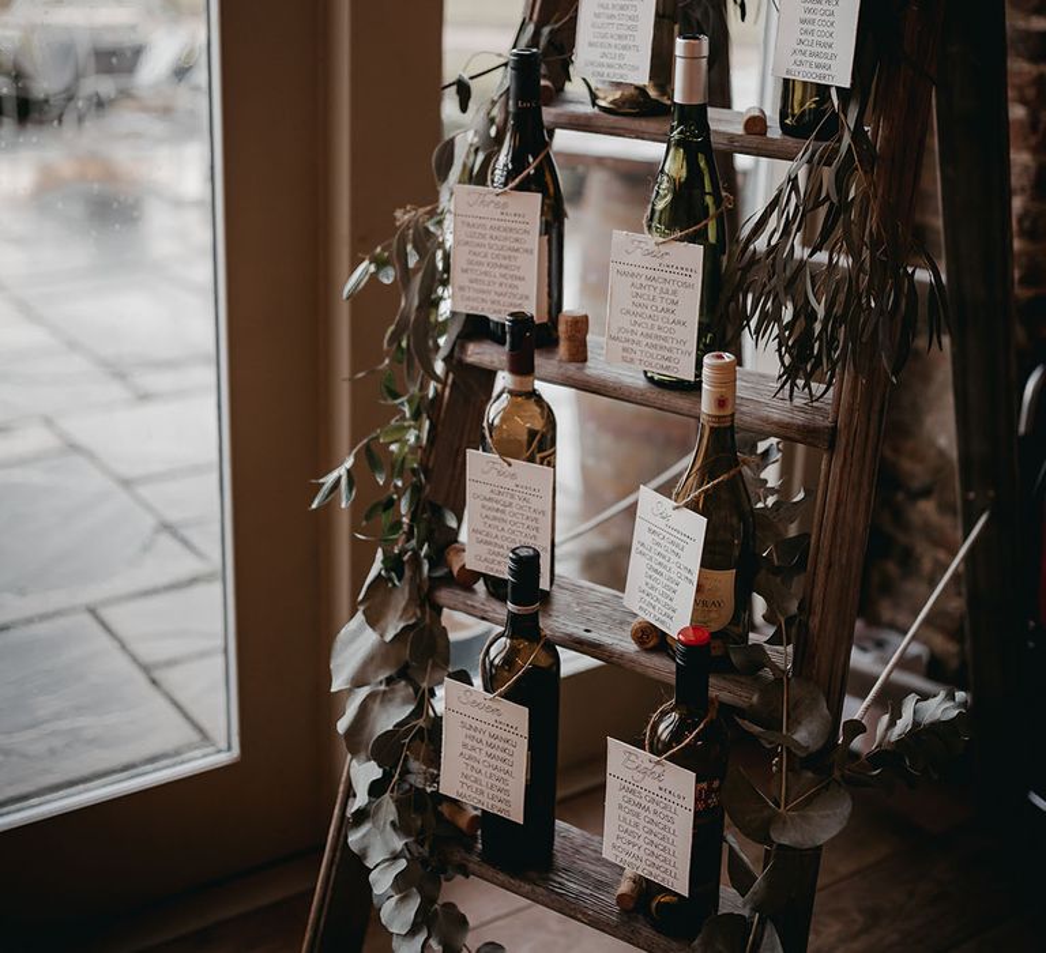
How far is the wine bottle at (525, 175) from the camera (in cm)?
151.3
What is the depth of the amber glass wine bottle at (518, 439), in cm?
152.5
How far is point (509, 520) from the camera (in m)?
1.484
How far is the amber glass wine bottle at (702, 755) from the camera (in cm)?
142.4
